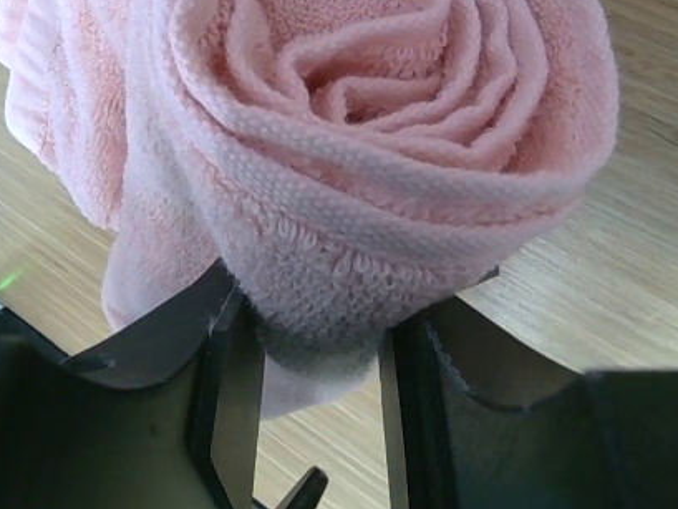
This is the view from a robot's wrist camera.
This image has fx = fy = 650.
the pink towel at (x=302, y=40) offset left or right = left: 2 mm
